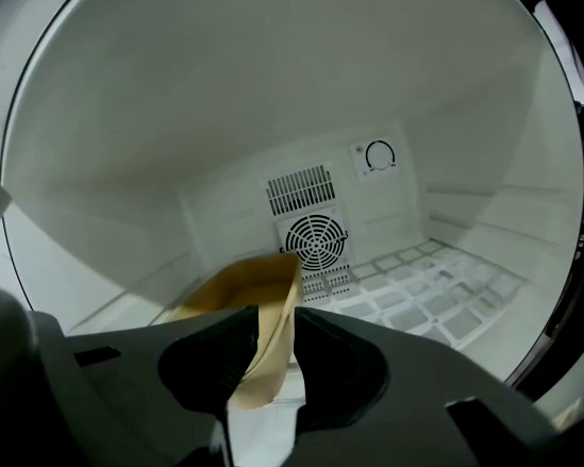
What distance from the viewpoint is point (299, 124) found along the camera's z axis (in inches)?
7.28

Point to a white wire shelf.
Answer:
(432,280)

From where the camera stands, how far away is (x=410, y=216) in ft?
0.731

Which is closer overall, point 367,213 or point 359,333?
point 359,333

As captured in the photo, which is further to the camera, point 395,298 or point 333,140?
point 333,140

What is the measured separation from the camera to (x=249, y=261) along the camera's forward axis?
222 mm

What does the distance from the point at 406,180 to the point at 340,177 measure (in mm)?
106

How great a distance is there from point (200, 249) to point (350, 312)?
222 millimetres

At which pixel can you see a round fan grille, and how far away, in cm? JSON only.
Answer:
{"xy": [314, 242], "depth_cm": 21.9}

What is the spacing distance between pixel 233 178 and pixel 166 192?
100mm

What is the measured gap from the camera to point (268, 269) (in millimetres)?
220

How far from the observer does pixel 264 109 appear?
6.24 inches

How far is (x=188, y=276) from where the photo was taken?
0.646ft

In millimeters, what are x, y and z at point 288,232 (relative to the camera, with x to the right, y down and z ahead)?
(-4, -1, 220)

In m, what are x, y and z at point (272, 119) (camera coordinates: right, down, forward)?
(-0.021, -0.141, 0.173)

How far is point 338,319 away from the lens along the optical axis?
80 mm

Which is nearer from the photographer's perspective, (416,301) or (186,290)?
(416,301)

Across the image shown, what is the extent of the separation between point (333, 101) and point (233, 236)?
0.751 ft

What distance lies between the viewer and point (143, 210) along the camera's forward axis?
0.139 metres
